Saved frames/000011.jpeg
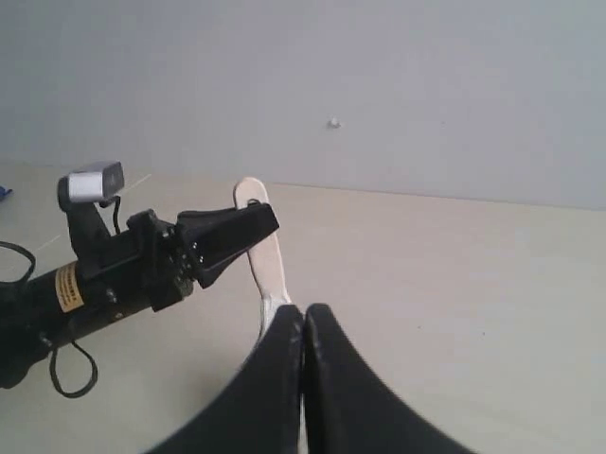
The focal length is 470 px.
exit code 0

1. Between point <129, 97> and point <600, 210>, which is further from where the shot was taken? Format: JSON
{"answer": "point <129, 97>"}
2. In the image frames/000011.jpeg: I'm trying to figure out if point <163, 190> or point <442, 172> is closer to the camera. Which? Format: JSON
{"answer": "point <442, 172>"}
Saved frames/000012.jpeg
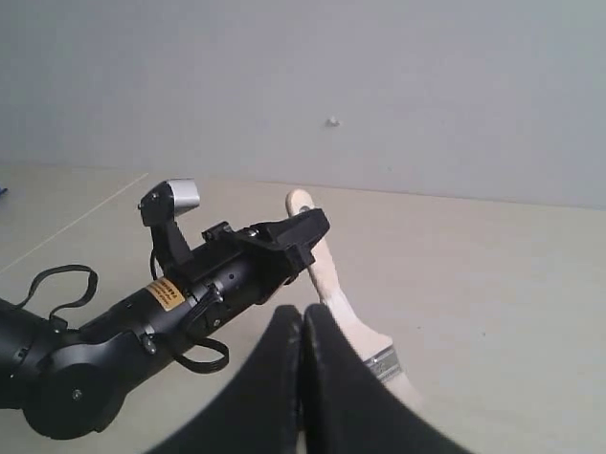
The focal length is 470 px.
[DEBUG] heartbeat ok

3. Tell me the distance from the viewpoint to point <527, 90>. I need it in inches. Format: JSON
{"answer_in": 22.5}
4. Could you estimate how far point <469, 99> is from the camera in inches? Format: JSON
{"answer_in": 24.0}
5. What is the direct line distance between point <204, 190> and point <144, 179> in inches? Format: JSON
{"answer_in": 6.5}
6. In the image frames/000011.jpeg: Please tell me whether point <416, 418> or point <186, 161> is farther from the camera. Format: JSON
{"answer": "point <186, 161>"}
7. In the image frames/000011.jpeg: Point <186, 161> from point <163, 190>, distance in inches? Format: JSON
{"answer_in": 2.9}
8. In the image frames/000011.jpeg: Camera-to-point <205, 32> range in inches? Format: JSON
{"answer_in": 29.1}
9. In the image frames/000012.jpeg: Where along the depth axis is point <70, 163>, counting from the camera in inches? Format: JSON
{"answer_in": 43.8}
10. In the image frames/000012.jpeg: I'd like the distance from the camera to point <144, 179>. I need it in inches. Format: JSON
{"answer_in": 38.3}
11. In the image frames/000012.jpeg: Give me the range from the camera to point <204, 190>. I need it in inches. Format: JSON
{"answer_in": 35.1}
